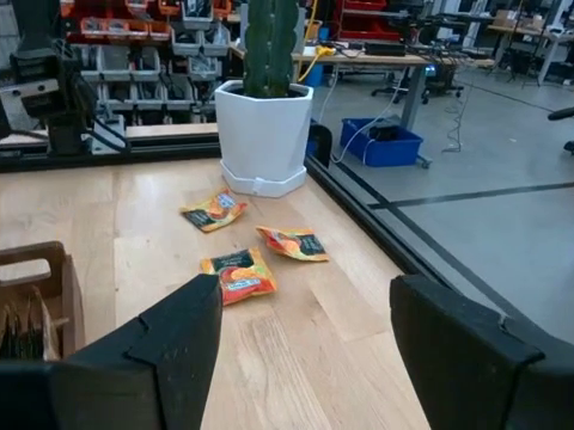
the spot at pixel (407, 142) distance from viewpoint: 283 cm
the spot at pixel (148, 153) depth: 62 cm
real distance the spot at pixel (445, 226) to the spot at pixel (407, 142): 86 cm
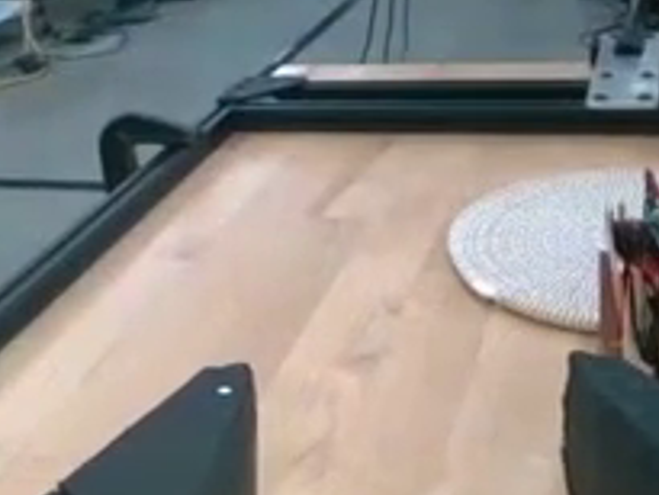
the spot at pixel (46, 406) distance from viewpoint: 51 cm
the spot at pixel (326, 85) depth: 87 cm
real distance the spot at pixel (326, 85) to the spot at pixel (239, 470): 79 cm
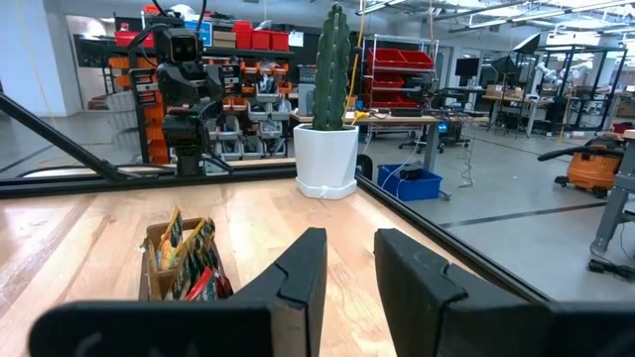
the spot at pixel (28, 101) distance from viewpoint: 406 cm
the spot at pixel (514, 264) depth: 197 cm
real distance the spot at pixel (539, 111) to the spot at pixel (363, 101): 389 cm
